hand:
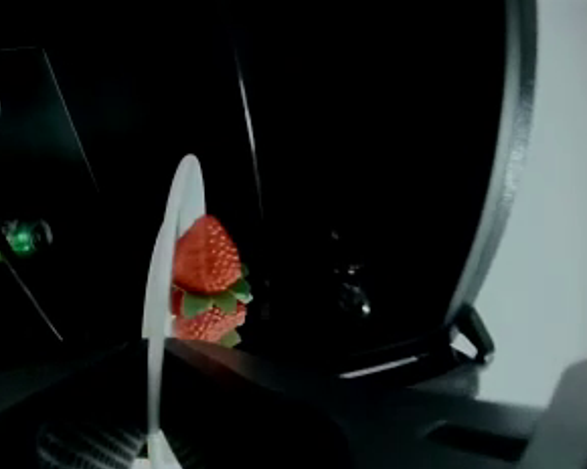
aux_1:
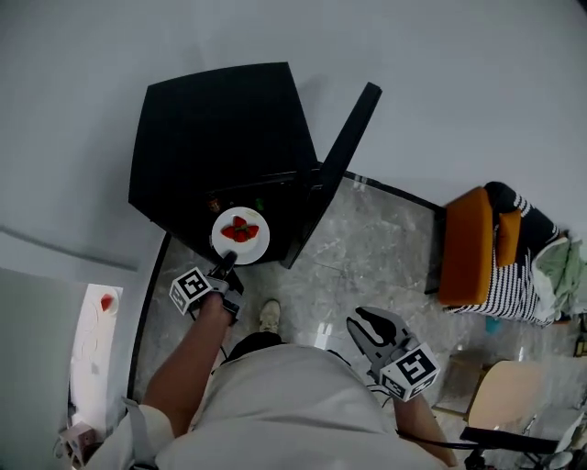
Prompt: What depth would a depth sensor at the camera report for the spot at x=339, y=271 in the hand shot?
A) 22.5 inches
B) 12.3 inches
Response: B

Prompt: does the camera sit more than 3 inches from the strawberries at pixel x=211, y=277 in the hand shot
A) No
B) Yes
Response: B

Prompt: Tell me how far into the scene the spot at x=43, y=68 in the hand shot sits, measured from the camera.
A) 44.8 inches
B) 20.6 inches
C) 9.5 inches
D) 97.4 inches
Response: C

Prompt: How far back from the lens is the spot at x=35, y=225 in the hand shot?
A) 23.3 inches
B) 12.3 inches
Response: B

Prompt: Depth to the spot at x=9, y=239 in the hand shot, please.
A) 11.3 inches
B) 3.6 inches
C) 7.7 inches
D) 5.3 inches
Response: A

